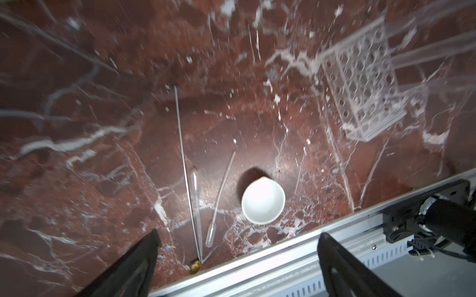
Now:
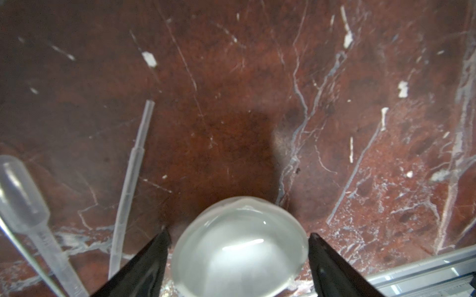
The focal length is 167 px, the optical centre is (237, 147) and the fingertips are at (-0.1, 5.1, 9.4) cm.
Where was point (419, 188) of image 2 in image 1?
[329, 176]
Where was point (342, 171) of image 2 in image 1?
[295, 170]
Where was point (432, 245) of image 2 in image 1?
[348, 206]
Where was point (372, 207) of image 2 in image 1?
[312, 185]
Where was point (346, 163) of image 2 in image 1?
[296, 168]
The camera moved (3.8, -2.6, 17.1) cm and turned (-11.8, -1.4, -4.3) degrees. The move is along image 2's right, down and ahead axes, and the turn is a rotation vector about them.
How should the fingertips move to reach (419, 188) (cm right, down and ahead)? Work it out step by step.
Match in image 1: (329, 176)
Lens distortion: small
With the camera's turn undone = (329, 176) rotated by (11.8, 1.4, 4.3) degrees = (331, 148)
Shift in x = 331 - 419 = -88 px
Pixels from centre = 331 - 237 = 94 px
Depth = (focal length * move right - pixels from centre * move ahead) / shift = (167 * 3.8 - 94 * 17.1) / (-88) = (634.6 - 1607.4) / (-88) = -972.8 / (-88) = 11.1 cm
Right of the camera: about 12.2 cm
Down from the camera: about 2.5 cm
From the fingertips = (right, down, depth) - fingertips = (12.2, 2.5, 11.1) - (-0.1, 5.1, 9.4) = (12.3, -2.6, 1.7) cm
Would the fingertips close on that exact spot? no
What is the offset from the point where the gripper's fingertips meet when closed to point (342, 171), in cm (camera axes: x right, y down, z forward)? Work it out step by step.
Match in image 1: (295, 170)
Lens distortion: small
With the camera's turn undone = (295, 170) rotated by (11.8, 1.4, 4.3) degrees = (298, 140)
Shift in x = 298 - 342 = -44 px
Pixels from centre = 298 - 237 = 61 px
Depth = (focal length * move right - pixels from centre * move ahead) / shift = (167 * 3.8 - 61 * 17.1) / (-44) = (634.6 - 1043.1) / (-44) = -408.5 / (-44) = 9.3 cm
Right of the camera = (x - centre x) * depth / focal length = (342 - 237) * 9.3 / 167 = 5.8 cm
Down from the camera = (y - centre y) * depth / focal length = (171 - 147) * 9.3 / 167 = 1.3 cm
From the fingertips = (right, down, depth) - fingertips = (5.8, 1.3, 9.3) - (-0.1, 5.1, 9.4) = (5.9, -3.8, -0.1) cm
Would the fingertips close on that exact spot? no
